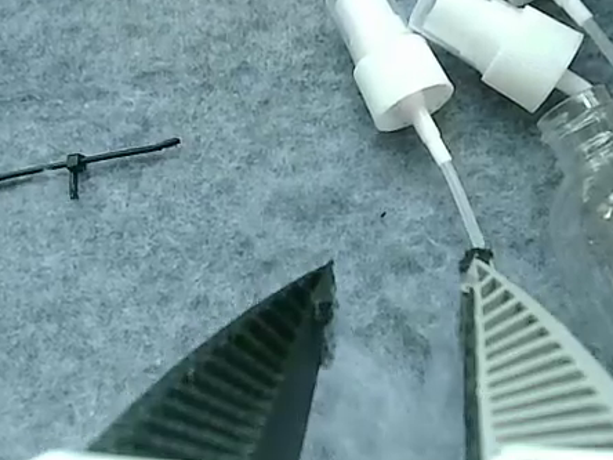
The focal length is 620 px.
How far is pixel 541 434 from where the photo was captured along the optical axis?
8.5 centimetres

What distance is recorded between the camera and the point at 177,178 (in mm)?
193

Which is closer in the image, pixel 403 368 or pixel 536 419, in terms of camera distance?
pixel 536 419

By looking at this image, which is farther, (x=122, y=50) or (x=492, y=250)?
(x=122, y=50)

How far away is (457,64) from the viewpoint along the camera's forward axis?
0.571 ft

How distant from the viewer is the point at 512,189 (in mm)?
167

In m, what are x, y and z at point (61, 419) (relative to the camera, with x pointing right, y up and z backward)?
(-0.073, -0.056, -0.197)

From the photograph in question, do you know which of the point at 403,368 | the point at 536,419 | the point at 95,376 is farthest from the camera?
the point at 95,376

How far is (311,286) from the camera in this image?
0.132m

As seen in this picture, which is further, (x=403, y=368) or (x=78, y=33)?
(x=78, y=33)

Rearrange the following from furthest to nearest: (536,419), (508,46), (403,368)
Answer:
1. (403,368)
2. (508,46)
3. (536,419)

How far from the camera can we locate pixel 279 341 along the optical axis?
0.114 meters

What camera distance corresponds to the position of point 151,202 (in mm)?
195

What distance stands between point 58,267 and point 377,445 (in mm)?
111

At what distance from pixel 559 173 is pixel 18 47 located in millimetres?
177

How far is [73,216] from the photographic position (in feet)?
0.662

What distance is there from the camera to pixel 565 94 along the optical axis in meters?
0.164

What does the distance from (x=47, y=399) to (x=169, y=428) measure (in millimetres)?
124

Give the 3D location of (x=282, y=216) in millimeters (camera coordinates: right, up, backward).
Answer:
(-7, 4, -184)

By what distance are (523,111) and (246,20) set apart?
0.291ft

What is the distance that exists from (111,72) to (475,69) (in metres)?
0.115

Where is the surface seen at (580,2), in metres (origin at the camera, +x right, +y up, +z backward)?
(0.071, 0.059, -0.155)

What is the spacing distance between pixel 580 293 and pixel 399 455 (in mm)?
64
